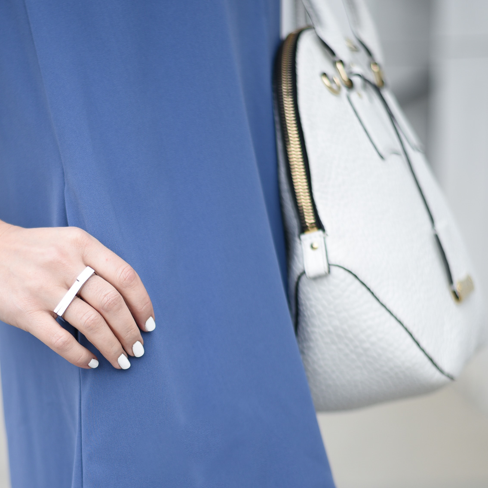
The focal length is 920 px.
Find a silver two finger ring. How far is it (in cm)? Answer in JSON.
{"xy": [73, 290], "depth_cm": 67.5}
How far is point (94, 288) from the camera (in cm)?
67.3
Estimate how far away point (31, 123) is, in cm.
74.3
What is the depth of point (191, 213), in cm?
72.5
